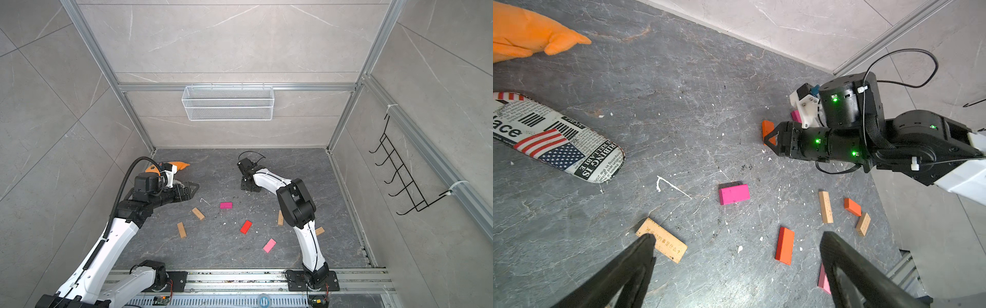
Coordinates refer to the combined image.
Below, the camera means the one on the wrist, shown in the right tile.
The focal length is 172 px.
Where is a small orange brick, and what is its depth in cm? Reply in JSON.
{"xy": [852, 206], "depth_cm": 51.8}
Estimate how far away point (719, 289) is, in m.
0.285
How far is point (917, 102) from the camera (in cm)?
60.5
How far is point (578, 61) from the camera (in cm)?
28.4
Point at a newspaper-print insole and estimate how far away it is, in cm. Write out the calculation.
Location: (554, 138)
Opposite edges: (541, 161), (564, 115)
Span in pixels = √((564 − 541)² + (161 − 115)²) = 51 px
Physical span ≈ 6.3 cm
Depth = focal length × physical span ÷ span in pixels = 172 × 6.3 ÷ 51 = 21.2 cm
